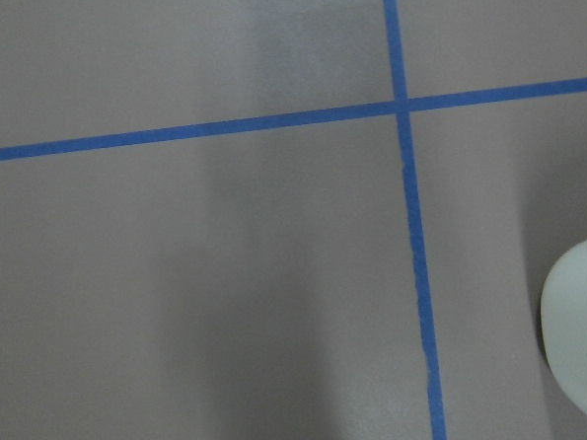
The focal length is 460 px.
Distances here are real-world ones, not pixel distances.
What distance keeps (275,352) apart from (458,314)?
13.6 centimetres

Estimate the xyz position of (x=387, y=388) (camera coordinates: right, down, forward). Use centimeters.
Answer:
(6.8, 12.2, 33.1)

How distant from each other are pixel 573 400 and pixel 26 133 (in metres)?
0.443

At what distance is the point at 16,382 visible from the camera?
0.358 metres

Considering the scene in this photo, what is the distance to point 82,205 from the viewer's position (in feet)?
1.184

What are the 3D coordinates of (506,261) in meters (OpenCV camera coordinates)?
(0.154, 0.030, 0.327)

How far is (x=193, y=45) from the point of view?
0.359 metres

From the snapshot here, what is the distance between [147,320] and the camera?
13.82 inches

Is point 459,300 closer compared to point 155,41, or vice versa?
point 459,300

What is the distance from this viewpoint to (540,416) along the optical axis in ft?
1.046

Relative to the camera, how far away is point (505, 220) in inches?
12.93

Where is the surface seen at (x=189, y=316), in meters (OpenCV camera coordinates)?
(-0.079, 0.073, 0.348)

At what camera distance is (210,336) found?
0.345 meters

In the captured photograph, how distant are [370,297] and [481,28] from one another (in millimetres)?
218

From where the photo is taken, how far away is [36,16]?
0.374m

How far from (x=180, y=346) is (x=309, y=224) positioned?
0.135 meters

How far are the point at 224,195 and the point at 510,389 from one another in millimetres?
251

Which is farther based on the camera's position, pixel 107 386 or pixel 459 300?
pixel 107 386

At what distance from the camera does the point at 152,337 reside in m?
0.350

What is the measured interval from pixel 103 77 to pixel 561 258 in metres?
0.368

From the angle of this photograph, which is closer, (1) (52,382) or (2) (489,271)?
(2) (489,271)
